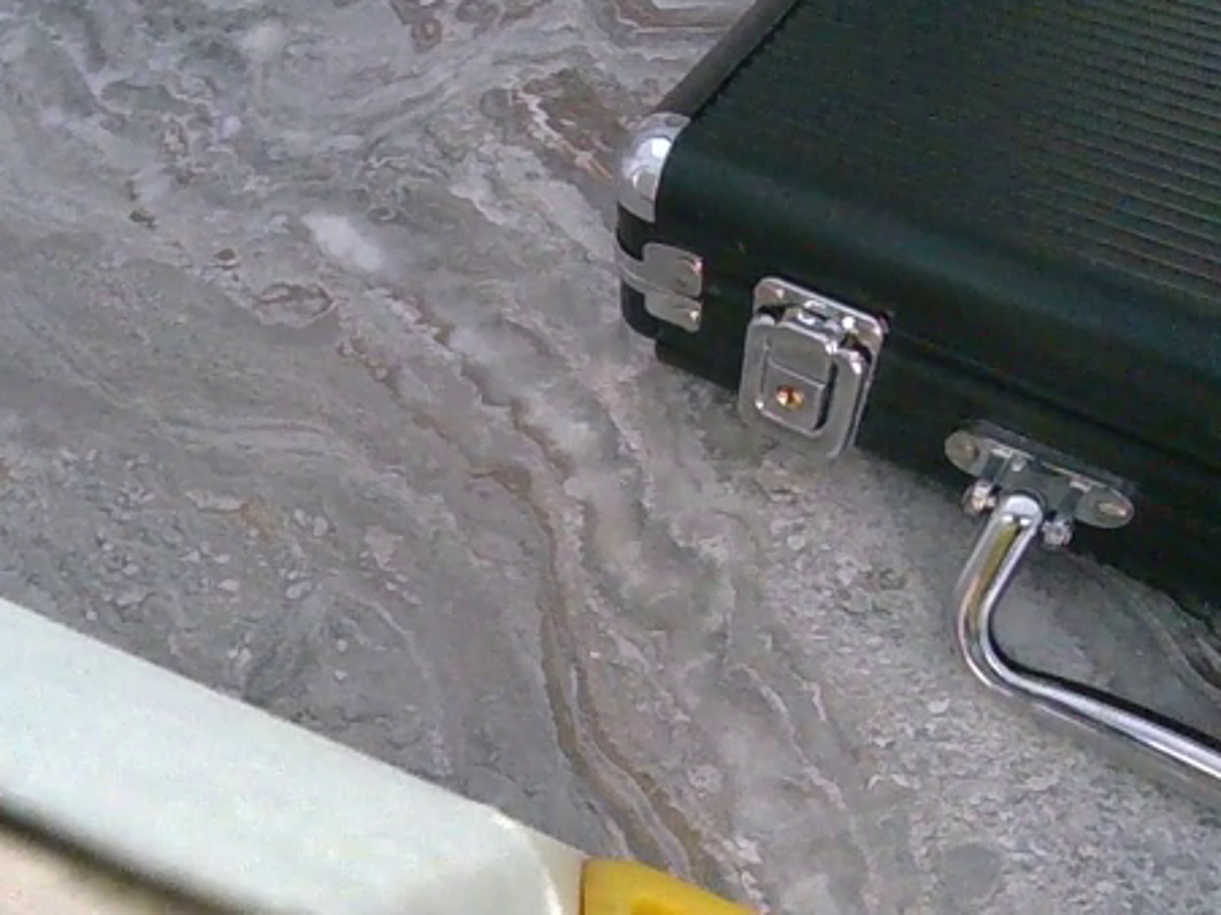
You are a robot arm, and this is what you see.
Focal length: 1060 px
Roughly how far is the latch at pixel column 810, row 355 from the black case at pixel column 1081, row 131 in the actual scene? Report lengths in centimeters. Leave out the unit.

6.8

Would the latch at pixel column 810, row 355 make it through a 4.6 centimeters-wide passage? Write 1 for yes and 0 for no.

1

